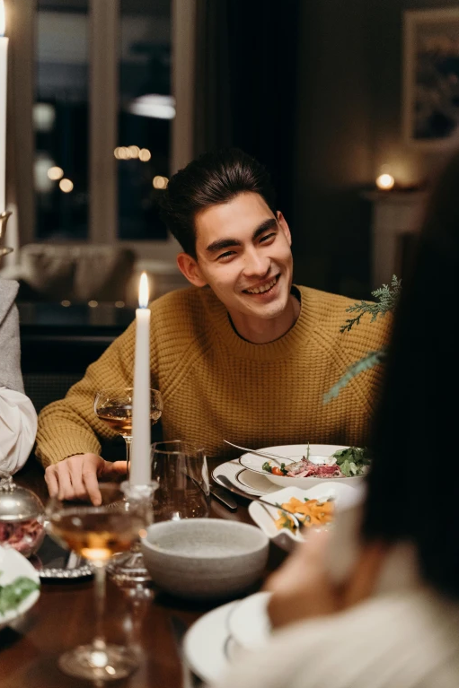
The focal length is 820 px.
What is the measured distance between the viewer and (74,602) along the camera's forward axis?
3.04ft

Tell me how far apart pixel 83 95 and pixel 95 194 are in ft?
2.53

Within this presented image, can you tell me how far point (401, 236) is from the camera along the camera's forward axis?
587 cm

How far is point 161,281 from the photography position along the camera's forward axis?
240 inches

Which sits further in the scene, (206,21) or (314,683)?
(206,21)

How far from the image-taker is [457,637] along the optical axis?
464mm

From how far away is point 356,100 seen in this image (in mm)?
6263

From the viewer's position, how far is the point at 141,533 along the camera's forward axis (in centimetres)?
76

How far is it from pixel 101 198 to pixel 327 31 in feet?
6.97

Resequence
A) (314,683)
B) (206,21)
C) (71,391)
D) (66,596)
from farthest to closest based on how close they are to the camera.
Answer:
(206,21) > (71,391) > (66,596) > (314,683)

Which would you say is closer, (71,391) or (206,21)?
(71,391)

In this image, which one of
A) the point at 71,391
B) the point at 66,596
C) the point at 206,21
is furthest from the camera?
the point at 206,21

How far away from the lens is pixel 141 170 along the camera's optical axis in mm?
6390

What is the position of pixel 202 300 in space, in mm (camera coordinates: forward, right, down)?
(1975, -65, -106)

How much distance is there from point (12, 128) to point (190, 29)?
1520 millimetres

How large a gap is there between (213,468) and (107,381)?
0.44 meters

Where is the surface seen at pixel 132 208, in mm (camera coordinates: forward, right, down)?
(6448, -766, -1071)

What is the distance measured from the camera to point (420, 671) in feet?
1.50

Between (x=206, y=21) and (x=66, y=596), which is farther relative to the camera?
(x=206, y=21)

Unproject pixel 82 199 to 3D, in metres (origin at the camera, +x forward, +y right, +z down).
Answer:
(6.40, -1.16, -1.13)

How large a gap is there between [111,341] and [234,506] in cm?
117

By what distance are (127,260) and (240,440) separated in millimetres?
3795

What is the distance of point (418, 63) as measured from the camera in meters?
6.08
